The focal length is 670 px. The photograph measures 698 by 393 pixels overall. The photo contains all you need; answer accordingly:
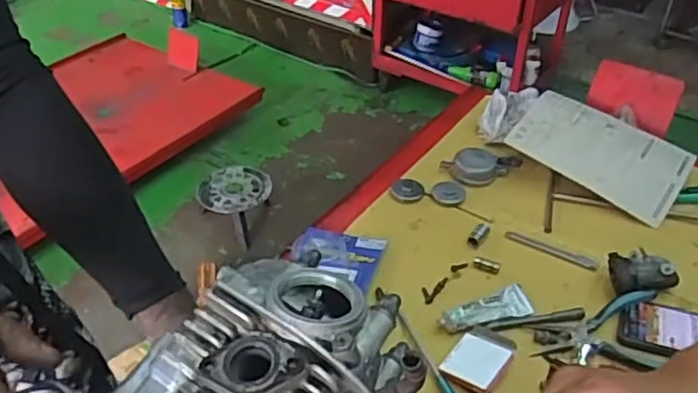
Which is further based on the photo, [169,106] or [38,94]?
[169,106]

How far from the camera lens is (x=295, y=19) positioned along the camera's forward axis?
2774mm

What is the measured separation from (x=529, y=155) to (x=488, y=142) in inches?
4.23

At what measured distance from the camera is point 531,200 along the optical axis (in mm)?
1079

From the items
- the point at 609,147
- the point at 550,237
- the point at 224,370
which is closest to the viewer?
the point at 224,370

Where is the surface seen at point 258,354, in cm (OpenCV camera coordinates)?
(-5.1, 8.8, 37.2)

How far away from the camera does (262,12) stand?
112.23 inches

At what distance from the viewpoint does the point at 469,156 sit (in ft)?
3.690

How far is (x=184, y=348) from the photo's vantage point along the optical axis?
38.4 centimetres

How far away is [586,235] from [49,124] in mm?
769

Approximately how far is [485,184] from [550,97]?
0.706ft

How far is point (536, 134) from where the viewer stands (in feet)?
3.663

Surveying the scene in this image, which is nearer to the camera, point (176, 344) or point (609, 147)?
point (176, 344)

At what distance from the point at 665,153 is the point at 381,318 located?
2.988ft

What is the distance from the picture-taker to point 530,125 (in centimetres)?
113.0

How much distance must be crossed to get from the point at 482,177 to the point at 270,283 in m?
0.764

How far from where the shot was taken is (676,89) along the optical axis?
4.024ft

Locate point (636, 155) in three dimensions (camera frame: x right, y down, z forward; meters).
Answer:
(0.480, -0.069, 1.115)

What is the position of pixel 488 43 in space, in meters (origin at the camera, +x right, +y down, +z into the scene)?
(0.531, -0.582, 2.545)

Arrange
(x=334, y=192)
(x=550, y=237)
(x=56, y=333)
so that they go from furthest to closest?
1. (x=334, y=192)
2. (x=550, y=237)
3. (x=56, y=333)

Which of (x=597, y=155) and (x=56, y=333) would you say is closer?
(x=56, y=333)

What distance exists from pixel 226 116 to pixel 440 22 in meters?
0.864

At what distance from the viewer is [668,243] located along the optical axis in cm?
101.1
